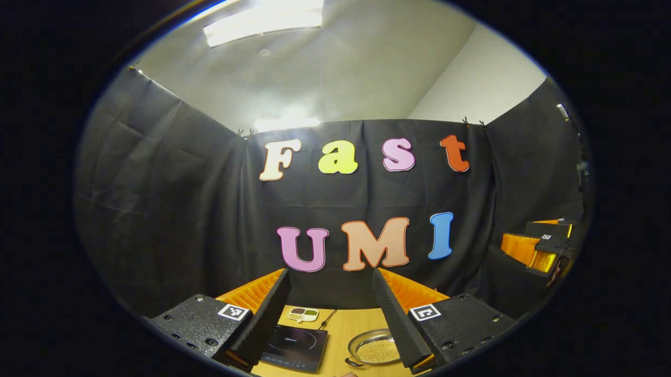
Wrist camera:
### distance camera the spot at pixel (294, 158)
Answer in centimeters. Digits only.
101.6

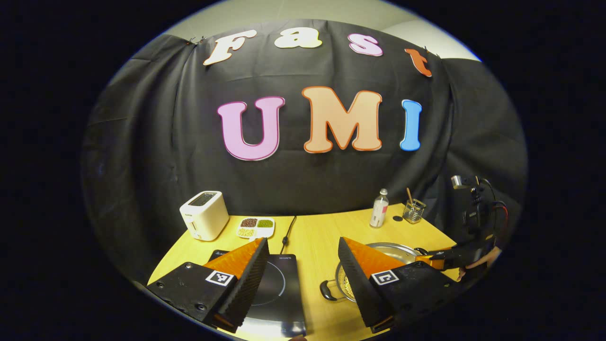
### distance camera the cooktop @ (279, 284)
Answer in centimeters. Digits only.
27.4

